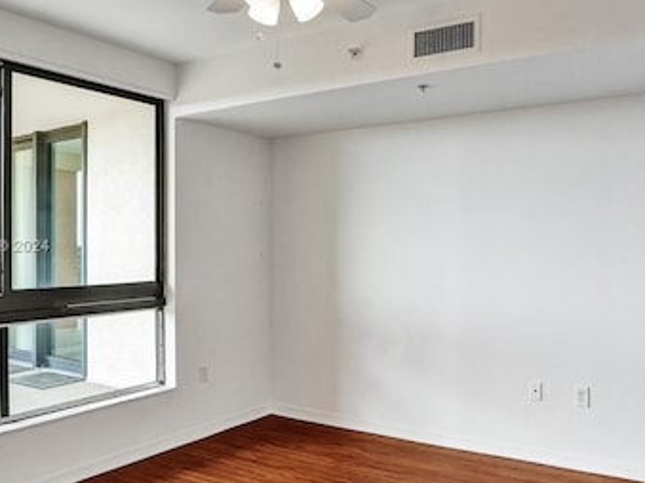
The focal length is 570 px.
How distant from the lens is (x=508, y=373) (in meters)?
3.68

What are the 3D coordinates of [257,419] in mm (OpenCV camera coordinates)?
(-495, 1445, 4796)

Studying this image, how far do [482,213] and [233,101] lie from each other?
5.99ft

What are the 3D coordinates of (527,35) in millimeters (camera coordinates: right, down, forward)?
(1008, -1011, 2690)

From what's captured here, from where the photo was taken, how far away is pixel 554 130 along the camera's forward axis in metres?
3.50

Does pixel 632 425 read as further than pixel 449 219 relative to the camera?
No

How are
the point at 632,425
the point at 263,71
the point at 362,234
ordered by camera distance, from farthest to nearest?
the point at 362,234 → the point at 263,71 → the point at 632,425

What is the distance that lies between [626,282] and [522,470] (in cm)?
134

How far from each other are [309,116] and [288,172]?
2.76 feet

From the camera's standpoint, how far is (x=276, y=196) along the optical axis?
493 cm

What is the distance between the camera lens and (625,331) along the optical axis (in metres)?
3.22

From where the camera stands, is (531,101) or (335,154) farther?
(335,154)

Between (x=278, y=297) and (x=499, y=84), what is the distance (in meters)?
2.62

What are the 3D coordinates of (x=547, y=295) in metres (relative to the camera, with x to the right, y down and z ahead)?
(1.46, 0.35, 3.53)

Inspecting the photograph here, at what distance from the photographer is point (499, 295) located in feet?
12.3

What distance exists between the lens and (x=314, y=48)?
138 inches

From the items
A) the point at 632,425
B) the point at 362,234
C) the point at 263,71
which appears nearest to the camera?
the point at 632,425

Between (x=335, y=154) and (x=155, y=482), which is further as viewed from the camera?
(x=335, y=154)

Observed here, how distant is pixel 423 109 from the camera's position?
3.76m

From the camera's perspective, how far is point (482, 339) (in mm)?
3811

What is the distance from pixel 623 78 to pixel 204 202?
9.78 ft

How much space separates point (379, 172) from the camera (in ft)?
14.2

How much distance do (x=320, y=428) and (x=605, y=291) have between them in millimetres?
2396
